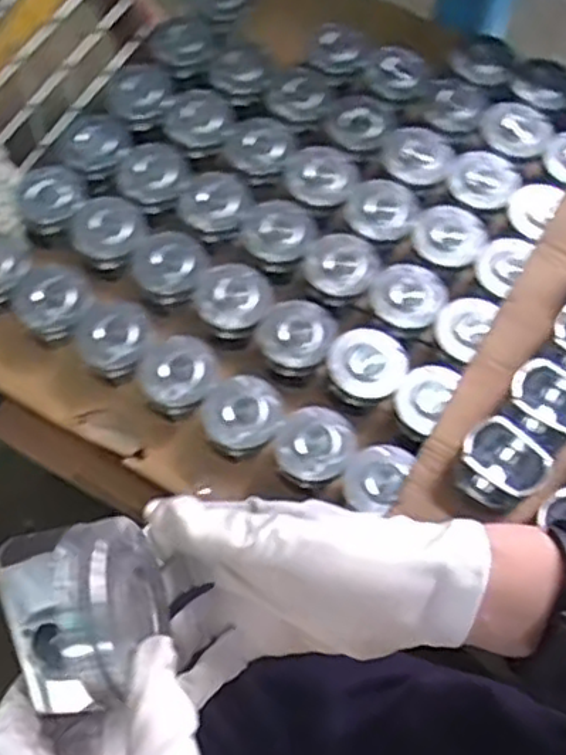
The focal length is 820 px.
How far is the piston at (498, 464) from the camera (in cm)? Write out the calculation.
Edge pixels: (465, 438), (533, 492)
Actual size ≈ 7.9 cm
Size in pixels = √((533 − 465)² + (492 − 438)²) = 87 px
Depth = focal length × actual size ÷ size in pixels = 820 × 7.9 ÷ 87 = 74.5 cm
